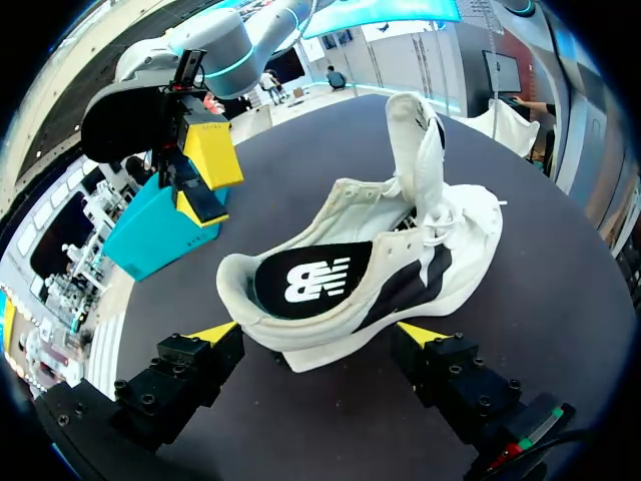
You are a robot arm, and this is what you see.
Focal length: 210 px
Between the spot at x=244, y=136 and the spot at x=317, y=93, which is at greater depth? Use a full sentence.

For the spot at x=244, y=136 versus the spot at x=317, y=93, the deeper object is the spot at x=317, y=93.

Nearer to camera: the spot at x=306, y=190, or the spot at x=293, y=239? Use a full sentence.

For the spot at x=306, y=190 versus the spot at x=293, y=239, closer to the camera is the spot at x=293, y=239.

If I'm looking through this camera, how far away is the spot at x=332, y=423? I need it in mm. Use a full sentence.

Looking through the camera, the spot at x=332, y=423 is about 139 millimetres away.

The spot at x=244, y=132 vs the spot at x=436, y=236, which is nearer the lens? Use a full sentence.

When the spot at x=244, y=132 and the spot at x=436, y=236 are compared by distance to the camera, the closer is the spot at x=436, y=236.

